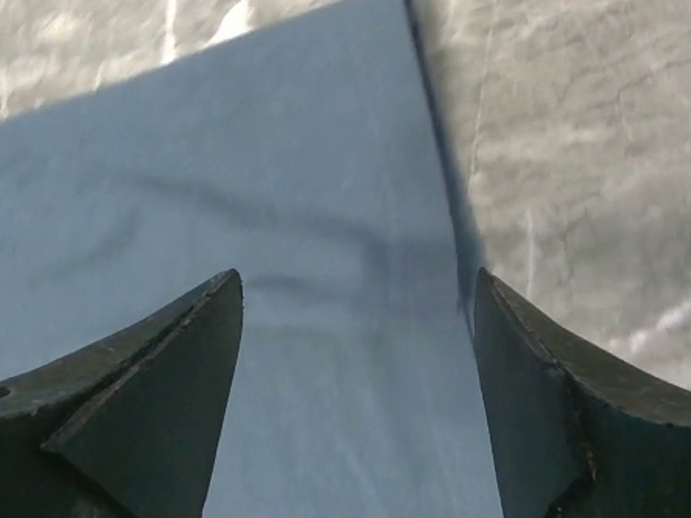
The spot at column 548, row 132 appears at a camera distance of 19 centimeters.
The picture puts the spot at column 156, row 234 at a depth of 24 centimeters.
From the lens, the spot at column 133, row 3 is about 23 centimeters away.
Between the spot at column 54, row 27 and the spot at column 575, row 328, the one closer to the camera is the spot at column 575, row 328.
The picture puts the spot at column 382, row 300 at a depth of 22 centimeters.
